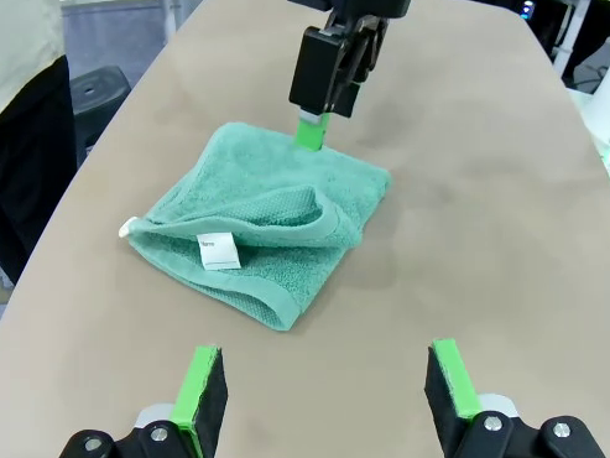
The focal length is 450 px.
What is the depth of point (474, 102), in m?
0.53
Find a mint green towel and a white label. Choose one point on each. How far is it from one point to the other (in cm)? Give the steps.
Mint green towel: pixel (295, 206), depth ≈ 37.8 cm
White label: pixel (218, 246), depth ≈ 34.9 cm
Gap in the image plane ≈ 6.8 cm
Depth gap = 37.8 - 34.9 = 2.9 cm
Distance = √(gap in the image plane² + depth gap²) = √(6.8² + 2.9²) = 7.4 cm
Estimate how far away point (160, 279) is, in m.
0.35
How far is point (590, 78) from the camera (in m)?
2.29
